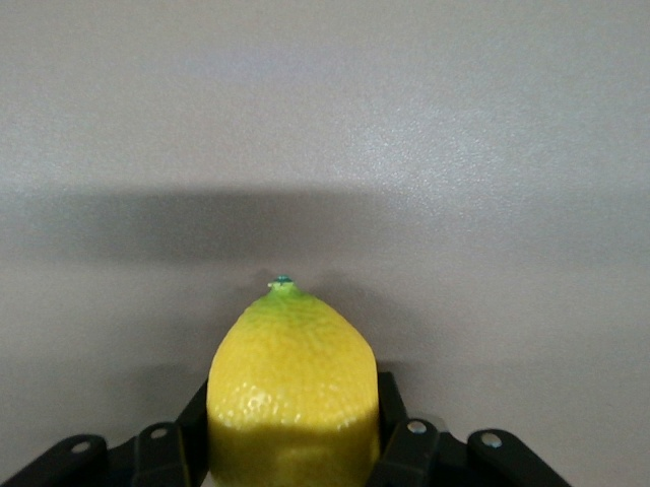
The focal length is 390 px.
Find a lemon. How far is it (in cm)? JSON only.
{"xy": [295, 401], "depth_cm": 11.2}
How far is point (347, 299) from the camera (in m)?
0.157
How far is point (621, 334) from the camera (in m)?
0.158
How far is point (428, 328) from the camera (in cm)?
15.8
